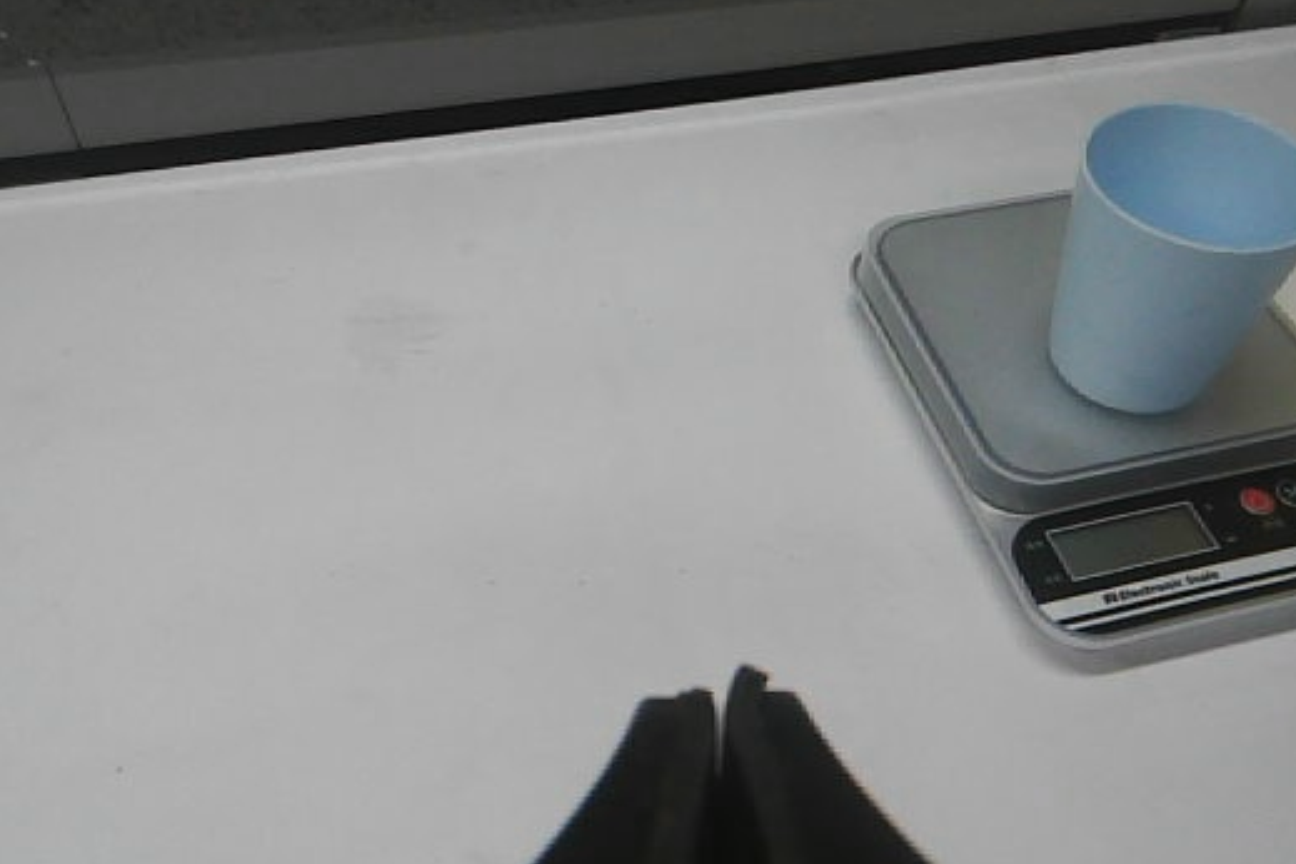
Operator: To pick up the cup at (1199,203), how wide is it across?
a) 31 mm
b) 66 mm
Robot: b
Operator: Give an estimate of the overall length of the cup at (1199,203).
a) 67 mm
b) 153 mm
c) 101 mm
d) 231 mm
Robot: c
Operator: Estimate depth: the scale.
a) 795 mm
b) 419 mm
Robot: b
